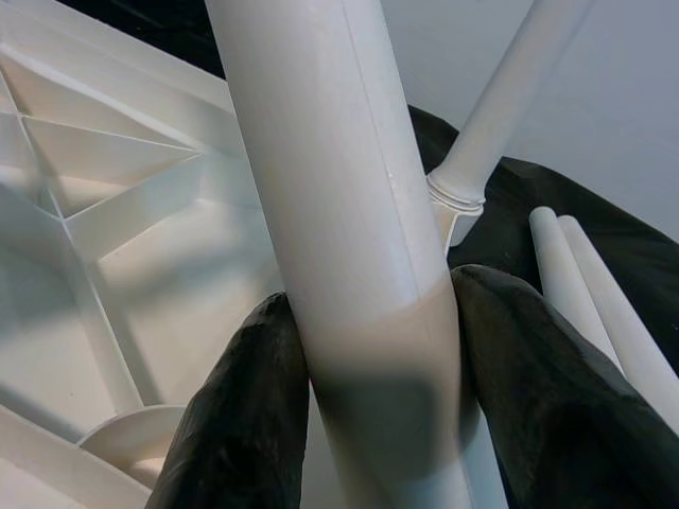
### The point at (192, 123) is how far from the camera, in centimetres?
Roughly 28.0 centimetres.

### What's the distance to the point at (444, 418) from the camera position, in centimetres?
Roughly 7.9 centimetres.

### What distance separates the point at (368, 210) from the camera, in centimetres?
Roughly 7.6 centimetres.

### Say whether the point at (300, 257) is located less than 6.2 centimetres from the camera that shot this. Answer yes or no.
No.

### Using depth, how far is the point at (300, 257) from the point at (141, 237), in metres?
Roughly 0.174 metres.

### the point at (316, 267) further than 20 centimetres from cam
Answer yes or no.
No.

